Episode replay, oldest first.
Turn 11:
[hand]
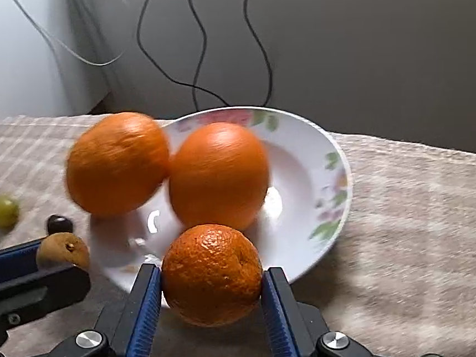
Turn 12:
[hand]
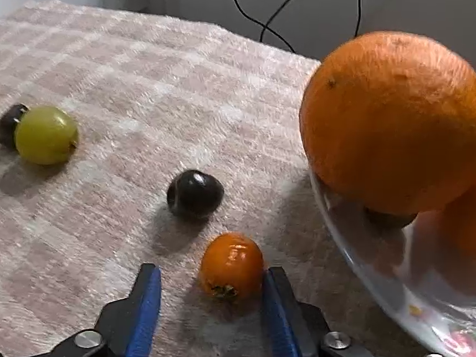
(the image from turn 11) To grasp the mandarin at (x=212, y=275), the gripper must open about 35 millimeters.
